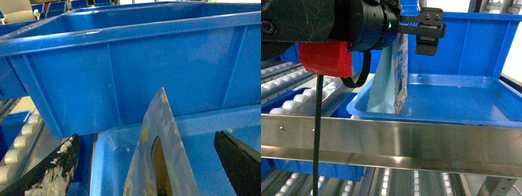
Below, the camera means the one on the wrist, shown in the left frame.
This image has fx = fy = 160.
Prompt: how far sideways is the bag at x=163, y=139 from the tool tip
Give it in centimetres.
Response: 1.2 centimetres right

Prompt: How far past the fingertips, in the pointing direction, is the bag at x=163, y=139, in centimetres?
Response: 1.2 centimetres

